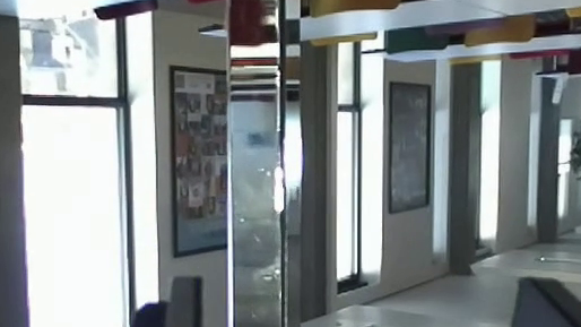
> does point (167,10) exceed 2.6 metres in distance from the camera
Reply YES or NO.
YES
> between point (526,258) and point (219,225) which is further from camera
point (526,258)
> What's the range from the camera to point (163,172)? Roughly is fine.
4.9 metres
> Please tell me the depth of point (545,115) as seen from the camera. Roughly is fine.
8.0 metres
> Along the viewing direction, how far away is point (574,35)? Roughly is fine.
5.3 metres
